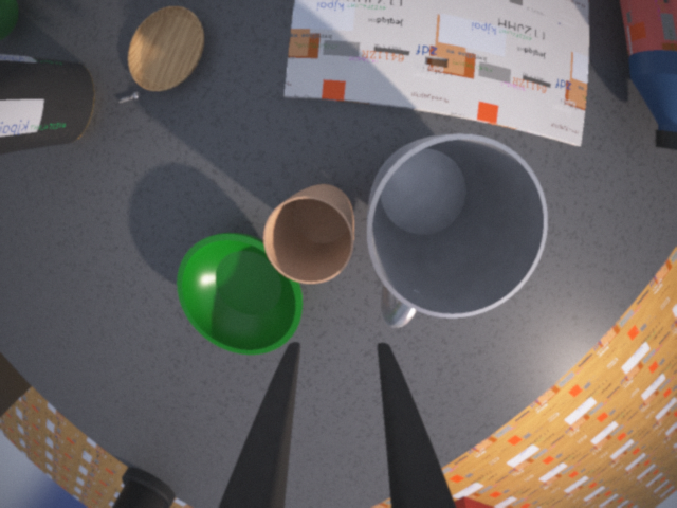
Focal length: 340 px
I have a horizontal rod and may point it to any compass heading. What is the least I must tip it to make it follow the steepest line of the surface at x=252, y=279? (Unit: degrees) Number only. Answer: 0
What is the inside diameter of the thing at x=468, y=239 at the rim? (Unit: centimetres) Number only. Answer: 7
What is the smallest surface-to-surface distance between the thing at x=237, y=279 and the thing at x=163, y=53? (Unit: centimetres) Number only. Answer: 11
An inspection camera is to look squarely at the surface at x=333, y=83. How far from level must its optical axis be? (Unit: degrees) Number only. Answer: 90
